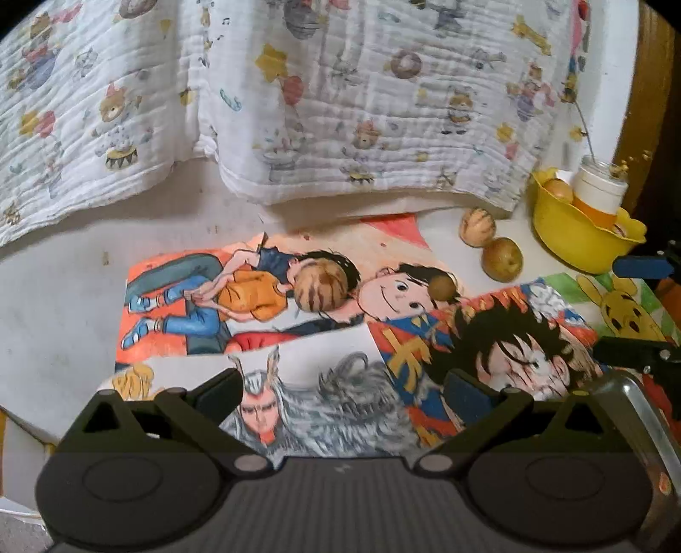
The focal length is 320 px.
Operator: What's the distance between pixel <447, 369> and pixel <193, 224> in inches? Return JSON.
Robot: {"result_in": 12.2}
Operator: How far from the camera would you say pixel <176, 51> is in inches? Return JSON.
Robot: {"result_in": 7.2}
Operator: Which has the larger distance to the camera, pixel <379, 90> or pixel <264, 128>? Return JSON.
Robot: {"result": "pixel <379, 90>"}
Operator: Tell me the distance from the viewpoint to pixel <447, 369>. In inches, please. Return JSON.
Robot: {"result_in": 10.4}
